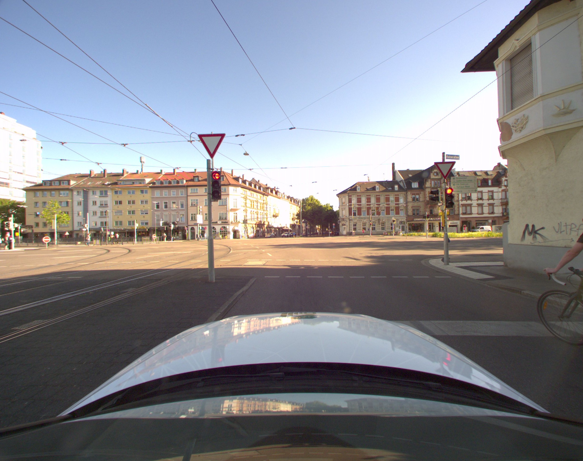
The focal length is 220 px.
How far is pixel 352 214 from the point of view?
2263 inches

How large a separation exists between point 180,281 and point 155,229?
60711mm

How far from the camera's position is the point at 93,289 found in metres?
5.64

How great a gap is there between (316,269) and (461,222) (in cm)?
6472

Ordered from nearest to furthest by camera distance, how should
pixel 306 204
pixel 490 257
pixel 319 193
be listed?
pixel 490 257 → pixel 319 193 → pixel 306 204

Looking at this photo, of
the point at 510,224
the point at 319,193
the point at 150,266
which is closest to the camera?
the point at 510,224

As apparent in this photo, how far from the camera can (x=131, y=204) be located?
58.6 metres

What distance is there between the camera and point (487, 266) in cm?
793

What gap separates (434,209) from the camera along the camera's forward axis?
186 feet

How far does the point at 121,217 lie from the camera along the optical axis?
58508 mm

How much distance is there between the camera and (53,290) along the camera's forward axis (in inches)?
216

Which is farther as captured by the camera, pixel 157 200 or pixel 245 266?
pixel 157 200

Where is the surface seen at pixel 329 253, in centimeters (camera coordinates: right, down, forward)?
(213, 149, 1354)

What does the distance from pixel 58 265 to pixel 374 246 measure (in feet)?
64.0

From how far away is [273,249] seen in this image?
16.9 metres

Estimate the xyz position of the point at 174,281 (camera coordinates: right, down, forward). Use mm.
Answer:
(-3542, 1511, 6403)

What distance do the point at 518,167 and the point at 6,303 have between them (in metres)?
14.1

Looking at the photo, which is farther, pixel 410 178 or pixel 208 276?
pixel 410 178

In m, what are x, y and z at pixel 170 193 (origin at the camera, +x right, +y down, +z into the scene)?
(-33.50, -9.35, 58.34)

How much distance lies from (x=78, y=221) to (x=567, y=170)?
276 feet

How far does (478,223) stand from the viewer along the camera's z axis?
56944 millimetres

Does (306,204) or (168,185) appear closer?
(168,185)

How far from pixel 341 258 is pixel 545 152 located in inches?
313
